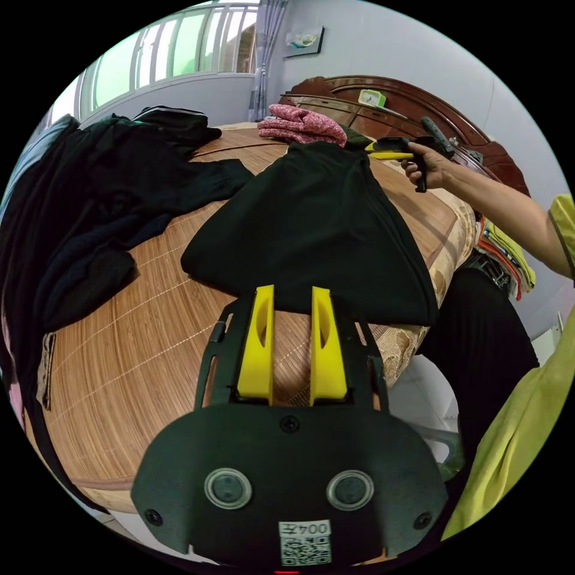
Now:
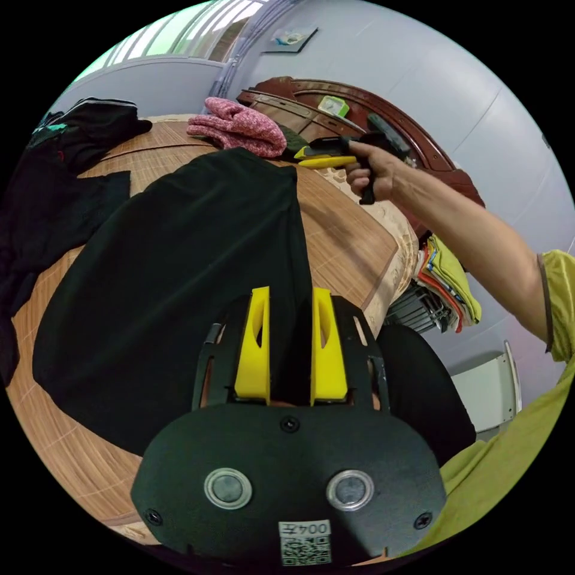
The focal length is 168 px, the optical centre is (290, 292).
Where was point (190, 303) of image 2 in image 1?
[340, 225]
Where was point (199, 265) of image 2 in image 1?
[335, 208]
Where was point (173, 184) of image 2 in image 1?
[291, 164]
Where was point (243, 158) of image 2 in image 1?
[330, 149]
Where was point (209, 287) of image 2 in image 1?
[347, 218]
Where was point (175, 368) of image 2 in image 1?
[342, 255]
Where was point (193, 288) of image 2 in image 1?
[339, 218]
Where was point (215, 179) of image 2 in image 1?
[318, 162]
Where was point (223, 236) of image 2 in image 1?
[342, 195]
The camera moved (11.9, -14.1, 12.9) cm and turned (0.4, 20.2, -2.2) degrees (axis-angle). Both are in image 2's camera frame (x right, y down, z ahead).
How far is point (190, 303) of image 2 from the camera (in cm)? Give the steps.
Same point in image 1: (340, 225)
Lens distortion: too large to triangulate
Depth by eye ≈ 19.3 cm
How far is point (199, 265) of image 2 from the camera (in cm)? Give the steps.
Same point in image 1: (335, 208)
Lens distortion: too large to triangulate
Depth by eye ≈ 22.7 cm
